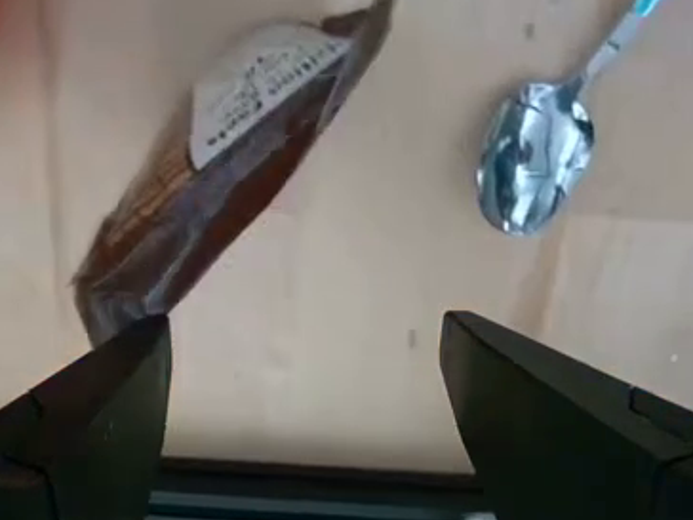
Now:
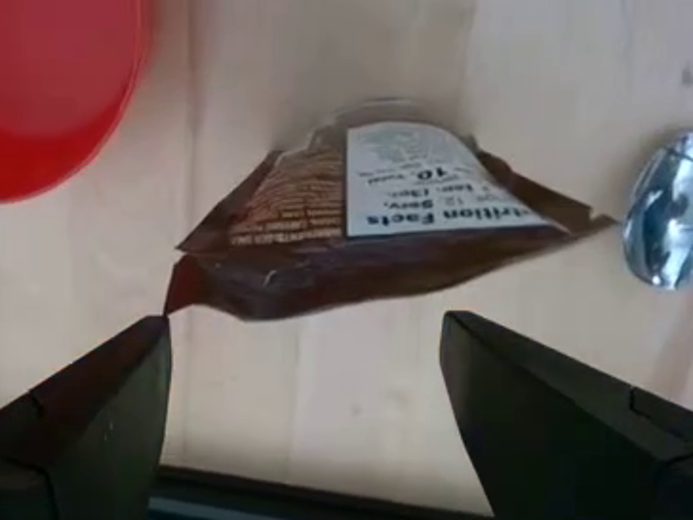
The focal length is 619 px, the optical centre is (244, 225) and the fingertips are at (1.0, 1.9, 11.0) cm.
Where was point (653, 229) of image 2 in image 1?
[503, 176]
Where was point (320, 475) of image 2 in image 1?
[202, 444]
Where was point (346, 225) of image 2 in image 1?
[192, 160]
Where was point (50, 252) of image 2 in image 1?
out of view
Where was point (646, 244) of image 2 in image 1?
[497, 191]
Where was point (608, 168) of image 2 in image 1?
[460, 119]
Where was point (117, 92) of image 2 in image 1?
out of view
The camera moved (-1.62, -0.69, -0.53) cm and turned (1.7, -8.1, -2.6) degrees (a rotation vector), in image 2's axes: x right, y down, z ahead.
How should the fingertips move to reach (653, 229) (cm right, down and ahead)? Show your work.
Match in image 1: (503, 176)
Lens distortion: small
Corrected for the turn = (503, 176) rotated by (-1.7, 8.1, 2.6) degrees = (614, 206)
Disparity in x = 614 - 653 = -39 px
Pixels from centre = 614 - 244 = 370 px
Depth = (focal length * move right - pixels from centre * move ahead) / disparity = (619 * (-1.62) - 370 * (-0.53)) / (-39) = (-1002.78 - (-196.1)) / (-39) = -806.68 / (-39) = 20.7 cm
Right of the camera: about 13.9 cm
Down from the camera: about 0.1 cm
From the fingertips = (right, down, depth) - fingertips = (13.9, 0.1, 20.7) - (1.0, 1.9, 11.0) = (12.9, -1.8, 9.7) cm
Would the fingertips close on that exact spot? no
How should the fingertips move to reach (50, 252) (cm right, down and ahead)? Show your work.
Match in image 1: out of view, so can't triangulate
Depth: about 25.2 cm
Right of the camera = (x - centre x) * depth / focal length = (50 - 244) * 25.2 / 619 = -7.9 cm
Down from the camera = (y - centre y) * depth / focal length = (252 - 225) * 25.2 / 619 = 1.1 cm
From the fingertips = (right, down, depth) - fingertips = (-7.9, 1.1, 25.2) - (1.0, 1.9, 11.0) = (-8.9, -0.8, 14.2) cm
Would the fingertips close on that exact spot? no
